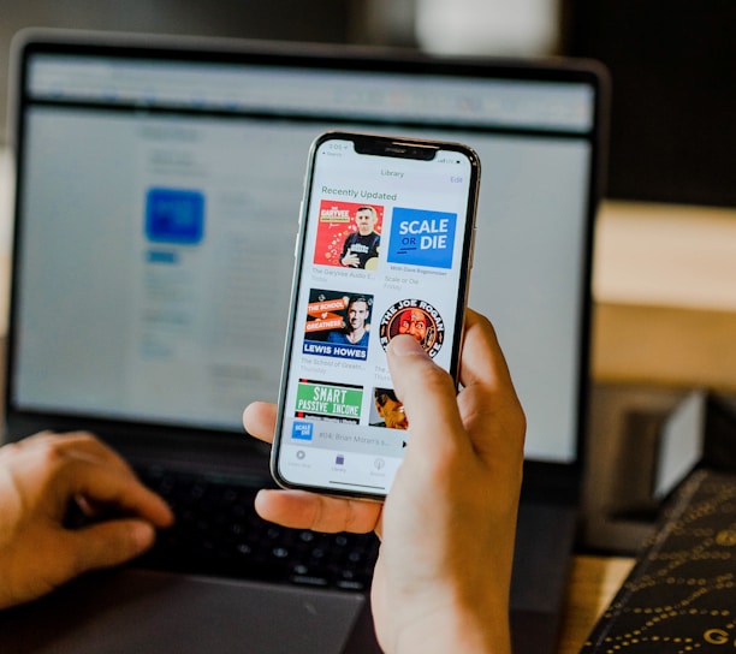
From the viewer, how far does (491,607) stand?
34cm

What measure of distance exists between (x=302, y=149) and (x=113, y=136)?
0.46 feet

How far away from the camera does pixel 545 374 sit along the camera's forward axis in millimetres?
618

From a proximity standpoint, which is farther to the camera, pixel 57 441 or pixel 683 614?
pixel 57 441

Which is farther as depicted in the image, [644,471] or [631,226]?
[631,226]

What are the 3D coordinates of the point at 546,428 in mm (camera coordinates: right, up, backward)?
(123, -70, -620)

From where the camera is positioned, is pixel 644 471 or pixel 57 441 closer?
pixel 57 441

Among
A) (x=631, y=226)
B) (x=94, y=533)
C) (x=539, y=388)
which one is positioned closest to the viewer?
(x=94, y=533)

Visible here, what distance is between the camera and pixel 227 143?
0.65m

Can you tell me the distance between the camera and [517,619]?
455 millimetres

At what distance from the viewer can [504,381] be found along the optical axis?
0.39 meters

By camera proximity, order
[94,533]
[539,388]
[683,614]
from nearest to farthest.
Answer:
[683,614]
[94,533]
[539,388]

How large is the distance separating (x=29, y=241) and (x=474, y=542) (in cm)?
48

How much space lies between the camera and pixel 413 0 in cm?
141

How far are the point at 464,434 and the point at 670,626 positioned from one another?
0.14 metres

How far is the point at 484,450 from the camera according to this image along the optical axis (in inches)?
14.2

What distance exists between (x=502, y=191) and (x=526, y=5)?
81 cm

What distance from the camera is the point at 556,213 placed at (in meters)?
0.62

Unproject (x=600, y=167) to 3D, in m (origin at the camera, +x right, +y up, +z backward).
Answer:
(0.16, 0.11, -0.62)

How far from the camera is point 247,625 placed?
449mm

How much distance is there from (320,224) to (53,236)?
0.35 m

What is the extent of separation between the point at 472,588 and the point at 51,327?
46 centimetres

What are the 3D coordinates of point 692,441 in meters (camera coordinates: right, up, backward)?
(0.22, -0.08, -0.60)
